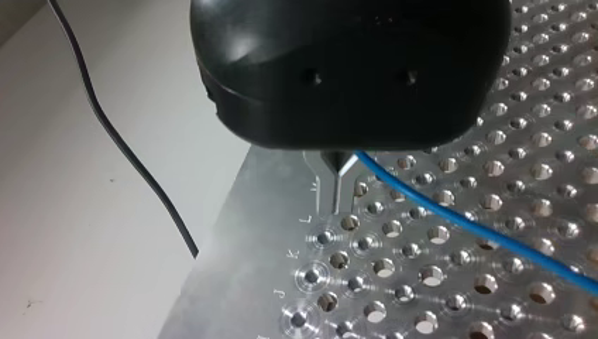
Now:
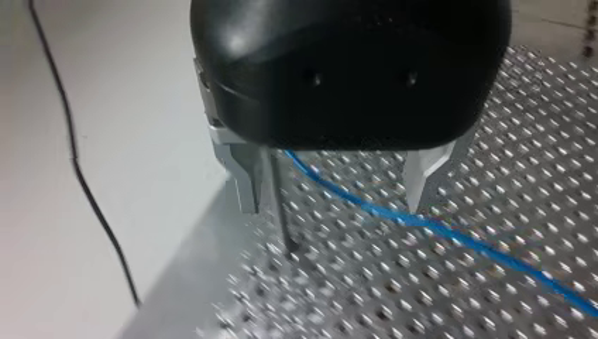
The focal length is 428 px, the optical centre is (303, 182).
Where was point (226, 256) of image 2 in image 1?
[304, 168]
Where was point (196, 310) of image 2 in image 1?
[285, 235]
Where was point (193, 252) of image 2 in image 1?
[261, 174]
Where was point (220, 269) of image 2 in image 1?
[302, 183]
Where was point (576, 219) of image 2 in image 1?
out of view
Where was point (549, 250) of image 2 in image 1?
out of view
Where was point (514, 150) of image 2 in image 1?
out of view
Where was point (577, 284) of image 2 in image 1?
out of view
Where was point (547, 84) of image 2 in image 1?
out of view
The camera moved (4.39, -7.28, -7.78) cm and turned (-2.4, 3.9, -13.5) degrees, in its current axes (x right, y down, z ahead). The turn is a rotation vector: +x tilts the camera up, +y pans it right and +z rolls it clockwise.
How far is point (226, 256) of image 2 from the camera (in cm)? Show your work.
Same point in image 1: (304, 168)
Lens distortion: small
Corrected for the turn = (304, 168) rotated by (2.4, -3.9, 13.5) degrees = (280, 147)
Shift in y = 147 − 256 = -109 px
Pixels from centre = 147 − 182 = -35 px
Depth = (focal length × move down − pixels from centre × move ahead) / shift = (428 × (-7.28) − (-35) × (-7.78)) / (-109) = (-3115.84 − 272.3) / (-109) = -3388.14 / (-109) = 31.1 cm
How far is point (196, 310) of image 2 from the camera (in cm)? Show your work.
Same point in image 1: (285, 235)
Lens distortion: small
Corrected for the turn = (285, 235) rotated by (2.4, -3.9, 13.5) degrees = (246, 208)
Shift in y = 208 − 310 = -102 px
Pixels from centre = 208 − 182 = 26 px
Depth = (focal length × move down − pixels from centre × move ahead) / shift = (428 × (-7.28) − 26 × (-7.78)) / (-102) = (-3115.84 − (-202.28)) / (-102) = -2913.56 / (-102) = 28.6 cm
